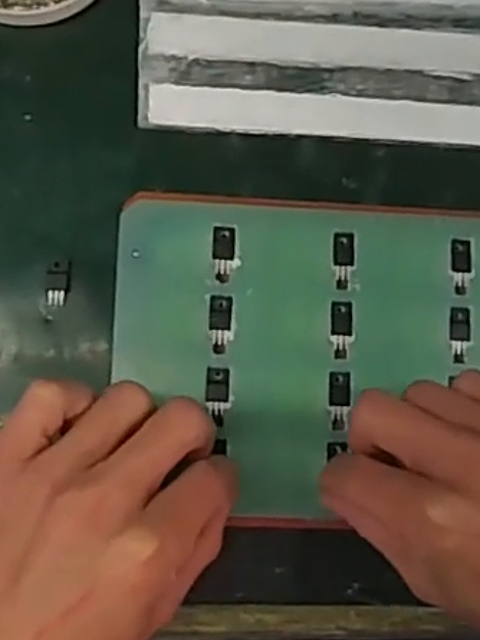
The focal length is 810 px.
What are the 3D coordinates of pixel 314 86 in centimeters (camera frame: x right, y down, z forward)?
(3.7, -11.6, 40.6)

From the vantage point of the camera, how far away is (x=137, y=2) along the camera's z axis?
405mm

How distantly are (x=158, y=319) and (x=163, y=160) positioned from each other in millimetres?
85

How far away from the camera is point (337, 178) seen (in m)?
0.41

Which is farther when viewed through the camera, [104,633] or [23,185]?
[23,185]

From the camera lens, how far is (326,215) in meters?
0.38

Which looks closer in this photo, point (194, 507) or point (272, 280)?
point (194, 507)

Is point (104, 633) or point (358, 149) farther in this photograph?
point (358, 149)

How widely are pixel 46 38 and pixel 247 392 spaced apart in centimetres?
20.0

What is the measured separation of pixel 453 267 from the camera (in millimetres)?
376

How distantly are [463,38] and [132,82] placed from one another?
16.8cm

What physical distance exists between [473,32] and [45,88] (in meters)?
0.22

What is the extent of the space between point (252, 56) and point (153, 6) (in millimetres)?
54

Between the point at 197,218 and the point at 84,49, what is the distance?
10.7cm

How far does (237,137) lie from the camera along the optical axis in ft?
1.32

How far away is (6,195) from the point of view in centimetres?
40.0

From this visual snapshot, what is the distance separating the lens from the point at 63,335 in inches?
15.38

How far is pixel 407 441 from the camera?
0.975ft

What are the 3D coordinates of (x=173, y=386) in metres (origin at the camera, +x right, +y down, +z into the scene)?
(-0.030, 0.030, 0.364)

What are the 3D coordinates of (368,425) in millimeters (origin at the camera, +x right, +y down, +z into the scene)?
(49, 40, 308)

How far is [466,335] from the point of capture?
373 mm
